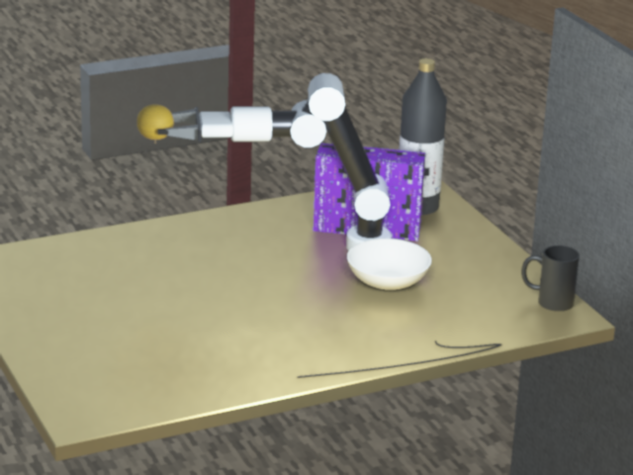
what's the gap in depth from the mug at (555, 277) to the surface at (494, 7)
a) 8.0 m
b) 11.6 m
c) 3.9 m
d) 5.6 m
c
Tell me the distance from the viewpoint to the bowl at (389, 262).
a) 2.5 m
b) 1.2 m
c) 1.7 m
d) 3.6 m
d
From where this photo was taken, how far away is the bottle at (425, 129)?
a) 6.6 m
b) 3.7 m
b
Range to the surface at (521, 436)?
a) 2.7 m
b) 4.4 m
b
